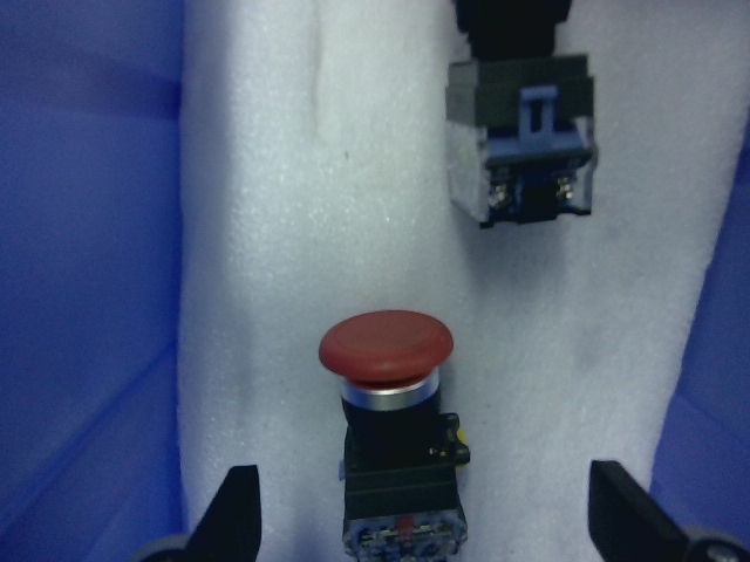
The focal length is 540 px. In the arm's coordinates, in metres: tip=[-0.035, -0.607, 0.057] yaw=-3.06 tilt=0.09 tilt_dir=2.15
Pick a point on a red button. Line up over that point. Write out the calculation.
Red button: at (383, 348)
Where the gripper would land: (420, 477)
Offset right in the image ≈ -0.010 m
Offset up in the image ≈ 0.041 m
Image right, in the arm's axes = (cos(yaw), sin(yaw)) = (cos(-3.06), sin(-3.06)) = (-0.997, -0.082)
Image up, in the arm's axes = (-sin(yaw), cos(yaw)) = (0.082, -0.997)
Move = offset right × image right + offset up × image up = -0.010 × (-0.997, -0.082) + 0.041 × (0.082, -0.997) = (0.013, -0.040) m
New position = tip + move = (-0.035, -0.607) + (0.013, -0.040) = (-0.022, -0.647) m
Distance to move = √(0.013² + (-0.040)²) = 0.042 m
Lined up already (within 0.02 m)? 0.042 ≥ 0.02, so no
